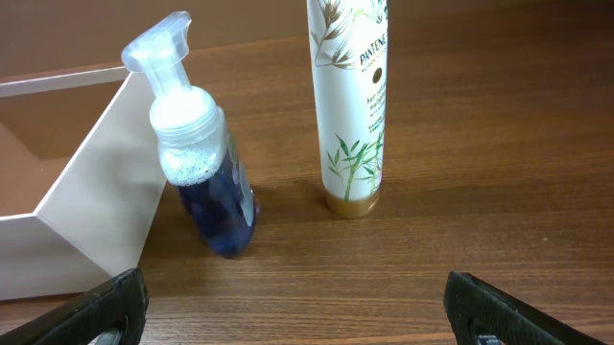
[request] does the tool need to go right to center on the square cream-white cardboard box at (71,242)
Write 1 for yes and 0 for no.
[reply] 0
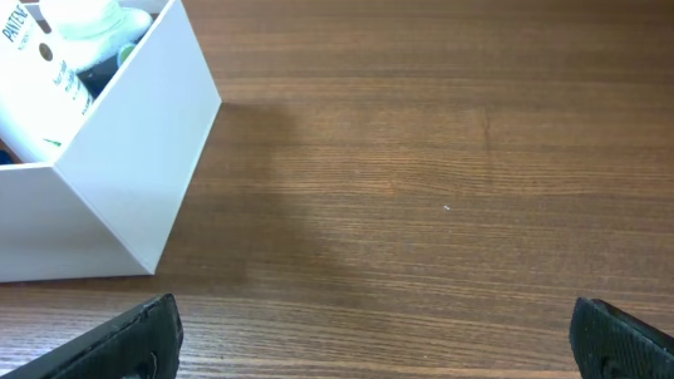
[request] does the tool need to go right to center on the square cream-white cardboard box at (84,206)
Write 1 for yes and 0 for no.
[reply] 0
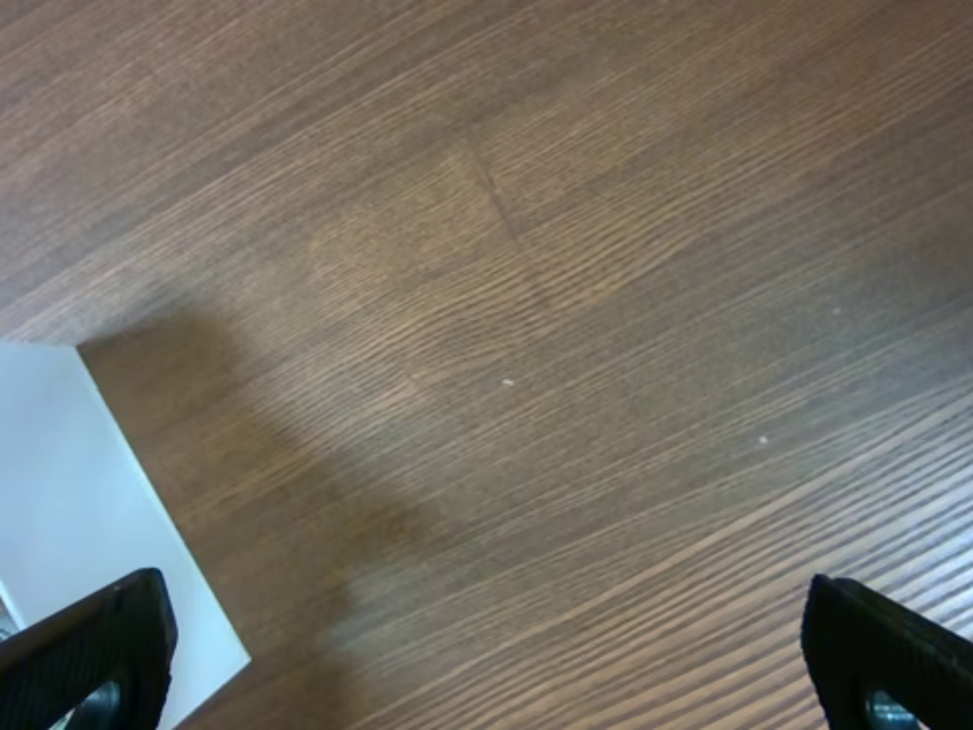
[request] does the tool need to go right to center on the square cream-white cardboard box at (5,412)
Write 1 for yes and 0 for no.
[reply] 0
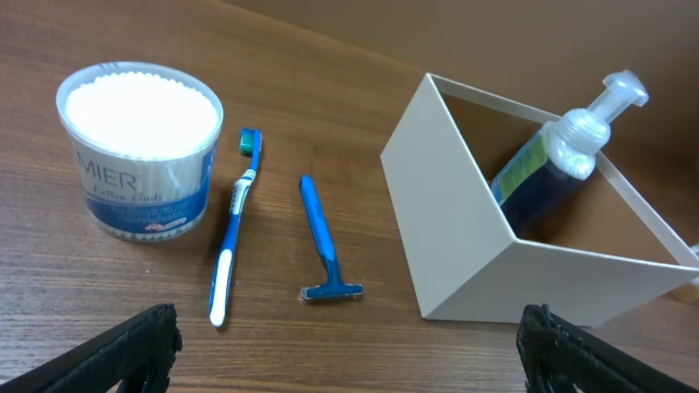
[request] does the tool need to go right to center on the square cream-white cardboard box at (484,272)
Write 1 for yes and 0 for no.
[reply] 1
